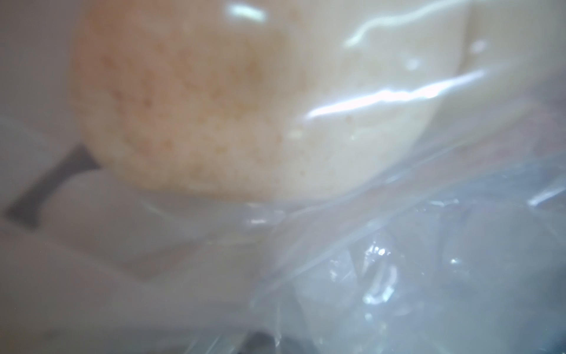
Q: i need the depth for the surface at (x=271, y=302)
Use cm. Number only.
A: 9.3
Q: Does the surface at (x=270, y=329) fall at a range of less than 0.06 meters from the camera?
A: no
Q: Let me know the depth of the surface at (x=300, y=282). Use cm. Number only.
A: 10.5
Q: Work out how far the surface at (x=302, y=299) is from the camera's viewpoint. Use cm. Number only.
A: 10.6
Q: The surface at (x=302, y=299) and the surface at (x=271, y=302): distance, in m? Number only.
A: 0.022
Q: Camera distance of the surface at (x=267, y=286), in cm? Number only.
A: 9.3
